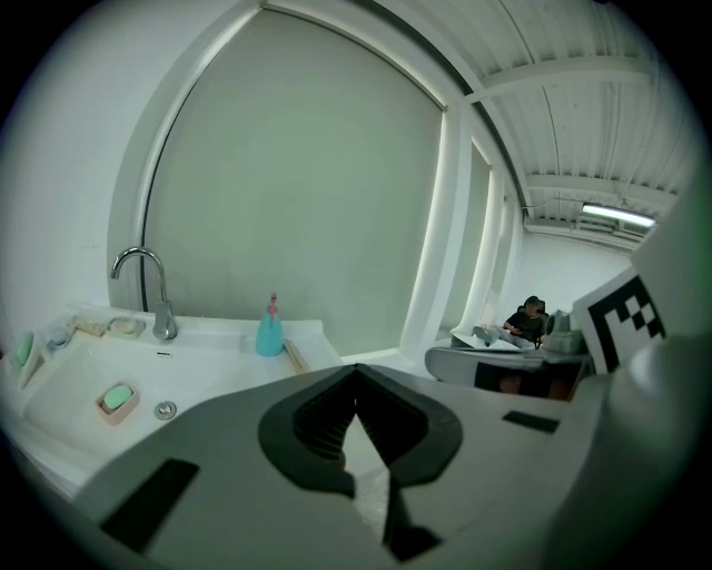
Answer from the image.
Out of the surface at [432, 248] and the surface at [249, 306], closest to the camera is the surface at [249, 306].
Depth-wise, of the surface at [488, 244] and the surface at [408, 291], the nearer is the surface at [408, 291].
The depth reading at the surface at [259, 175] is 54.7cm.
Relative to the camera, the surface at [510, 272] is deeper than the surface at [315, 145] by 148.7cm.
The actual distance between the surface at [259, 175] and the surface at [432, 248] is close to 107.5cm.
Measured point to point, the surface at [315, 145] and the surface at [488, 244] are 188.3cm apart.
